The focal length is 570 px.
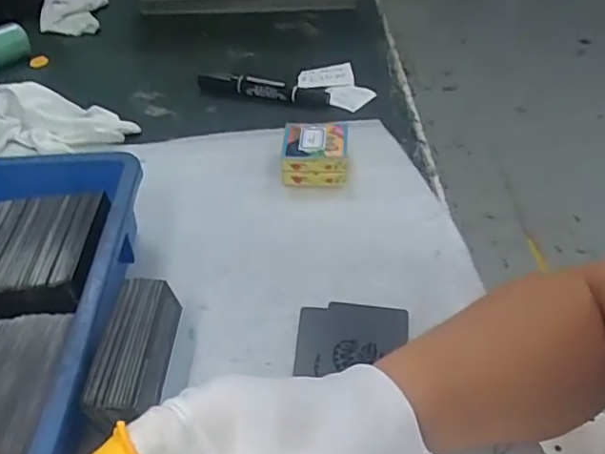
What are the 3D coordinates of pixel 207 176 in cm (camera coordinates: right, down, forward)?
(-8.1, -4.2, 48.3)

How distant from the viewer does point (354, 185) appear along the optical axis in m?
0.476

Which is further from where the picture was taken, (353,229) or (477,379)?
(353,229)

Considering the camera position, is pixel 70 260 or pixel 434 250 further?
pixel 434 250

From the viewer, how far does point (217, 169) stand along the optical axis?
1.613 ft

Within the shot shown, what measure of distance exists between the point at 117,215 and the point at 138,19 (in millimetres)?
453

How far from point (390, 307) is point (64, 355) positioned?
0.203m

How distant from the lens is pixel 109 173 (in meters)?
0.397

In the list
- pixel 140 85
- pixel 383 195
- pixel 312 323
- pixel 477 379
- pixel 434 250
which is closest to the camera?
pixel 477 379

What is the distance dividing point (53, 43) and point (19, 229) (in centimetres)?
43.6

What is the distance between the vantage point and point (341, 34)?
2.409ft

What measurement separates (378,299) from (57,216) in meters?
0.219

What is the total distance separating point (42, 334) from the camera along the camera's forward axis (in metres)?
0.299

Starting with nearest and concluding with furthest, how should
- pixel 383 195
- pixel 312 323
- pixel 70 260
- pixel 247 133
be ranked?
pixel 70 260, pixel 312 323, pixel 383 195, pixel 247 133

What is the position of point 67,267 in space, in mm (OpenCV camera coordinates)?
(-139, 24, 336)

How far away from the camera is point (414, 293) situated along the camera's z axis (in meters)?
0.394

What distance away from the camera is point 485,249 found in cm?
147.3

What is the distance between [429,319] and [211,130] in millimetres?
293

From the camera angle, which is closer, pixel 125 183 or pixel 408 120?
pixel 125 183

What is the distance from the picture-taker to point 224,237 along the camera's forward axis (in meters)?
0.433

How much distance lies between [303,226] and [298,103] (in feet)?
0.594

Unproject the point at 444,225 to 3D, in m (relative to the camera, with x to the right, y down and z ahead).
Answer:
(0.110, -0.001, 0.441)

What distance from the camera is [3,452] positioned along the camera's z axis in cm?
25.8
